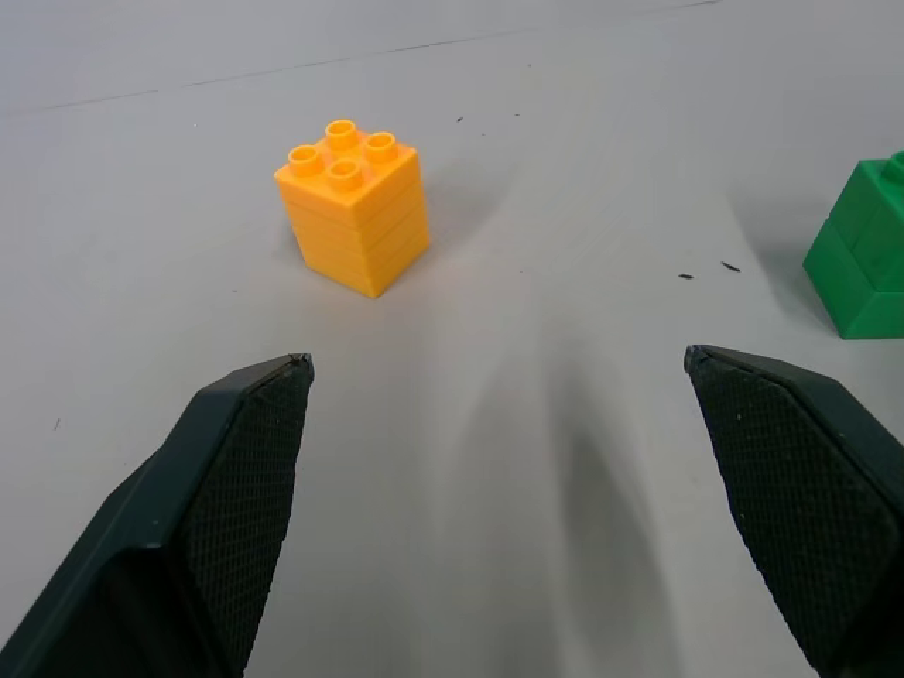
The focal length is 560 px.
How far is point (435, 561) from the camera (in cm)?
12.1
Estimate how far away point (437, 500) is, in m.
0.130
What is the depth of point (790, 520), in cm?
7.1
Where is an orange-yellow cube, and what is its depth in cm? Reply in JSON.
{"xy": [349, 187], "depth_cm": 15.0}
